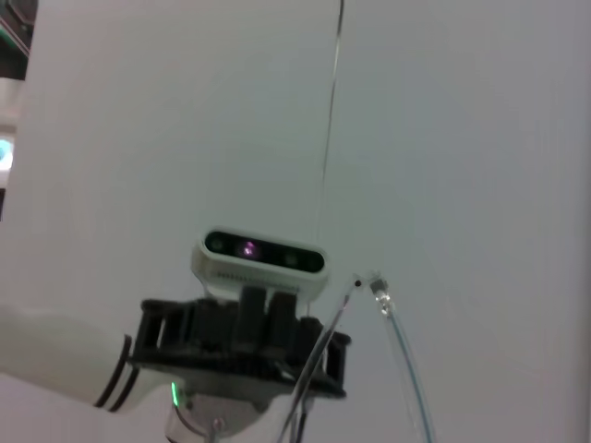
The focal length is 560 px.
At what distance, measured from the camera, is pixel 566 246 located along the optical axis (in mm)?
742

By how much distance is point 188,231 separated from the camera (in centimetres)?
72.8

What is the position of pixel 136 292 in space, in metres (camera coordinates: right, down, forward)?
(-0.211, 0.088, 0.715)

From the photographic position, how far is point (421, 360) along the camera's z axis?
0.71m

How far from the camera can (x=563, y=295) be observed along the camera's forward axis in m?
0.73

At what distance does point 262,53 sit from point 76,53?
24.9 centimetres

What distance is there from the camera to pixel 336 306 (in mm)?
719

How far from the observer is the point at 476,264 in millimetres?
733

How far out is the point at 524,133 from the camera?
0.76 metres

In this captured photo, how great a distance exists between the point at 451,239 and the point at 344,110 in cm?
22.3

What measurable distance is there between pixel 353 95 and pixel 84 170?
0.37 meters

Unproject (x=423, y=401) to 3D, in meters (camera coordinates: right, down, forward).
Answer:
(0.149, 0.219, 0.692)

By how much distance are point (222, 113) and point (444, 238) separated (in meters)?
0.34

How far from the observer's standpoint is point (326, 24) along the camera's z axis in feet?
2.52

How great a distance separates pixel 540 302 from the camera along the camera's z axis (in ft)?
2.39

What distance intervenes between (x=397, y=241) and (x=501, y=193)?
15.5 cm

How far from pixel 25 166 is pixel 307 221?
0.38 m

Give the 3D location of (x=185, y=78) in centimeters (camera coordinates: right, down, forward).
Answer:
(-15.7, -19.4, 75.5)
